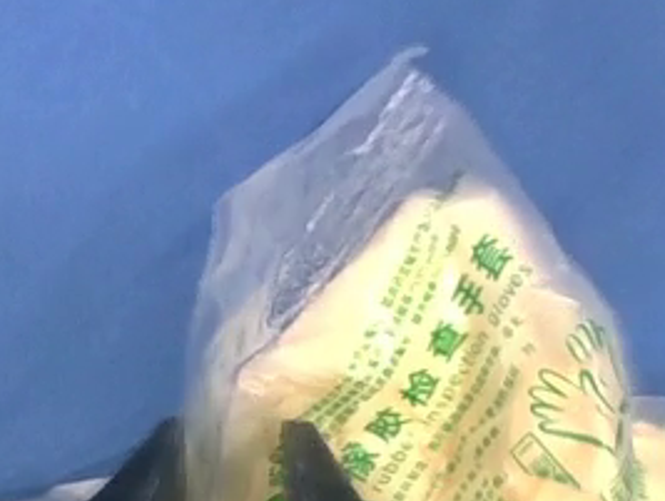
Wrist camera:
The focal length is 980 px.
Estimate the true distance between the spot at (574, 173) and the spot at (267, 277). Roughly is fine. Reply in plain English. -> 6 centimetres
Estimate the true distance between the spot at (110, 497) and the spot at (163, 48). Roughly is fine. Reply in plain English. -> 9 centimetres
Estimate the true distance between the spot at (16, 158) and the spot at (524, 28). Roughly is fine. Reply in plain English. -> 9 centimetres
distance from camera to the spot at (524, 28)? Roughly is fine. Reply in plain English. -> It's 17 centimetres away.
How much more depth does the spot at (16, 158) have than the spot at (601, 380)? Roughly is fine. Reply in plain English. -> Looks like 3 centimetres.
what depth is the spot at (267, 277) at
Roughly is fine. Reply in plain English. -> About 15 centimetres from the camera.
